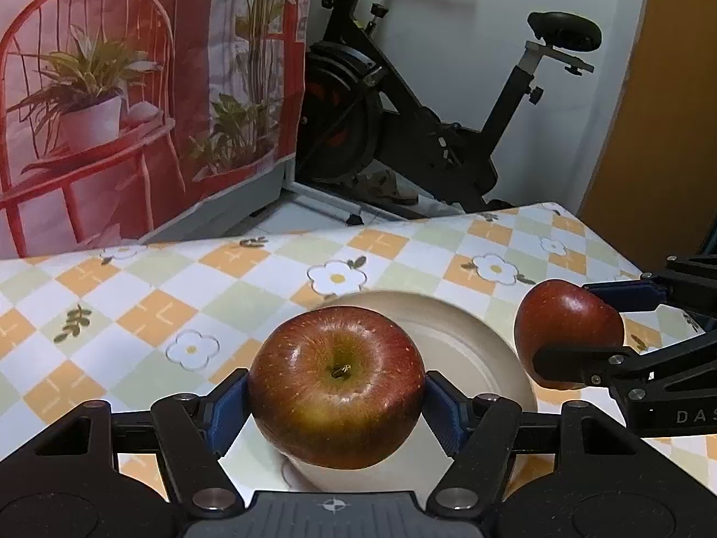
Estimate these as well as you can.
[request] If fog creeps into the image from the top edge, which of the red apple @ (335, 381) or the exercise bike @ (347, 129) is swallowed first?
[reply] The exercise bike
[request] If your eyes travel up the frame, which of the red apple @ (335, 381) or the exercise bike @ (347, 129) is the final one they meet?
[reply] The exercise bike
